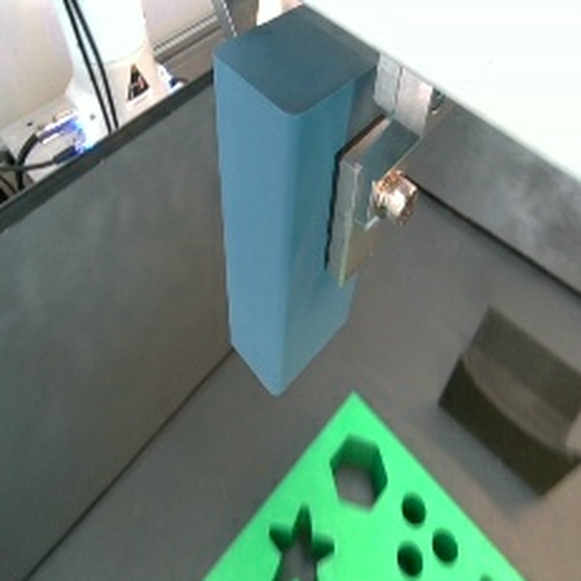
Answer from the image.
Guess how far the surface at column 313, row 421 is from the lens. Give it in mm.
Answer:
434mm
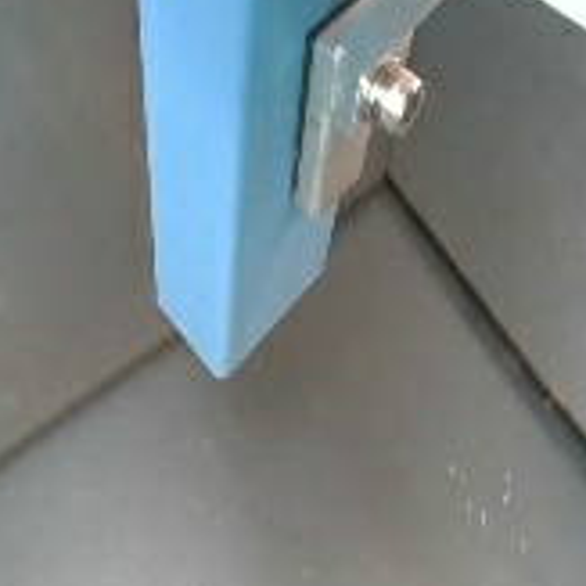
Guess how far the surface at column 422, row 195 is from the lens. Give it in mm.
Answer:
310mm
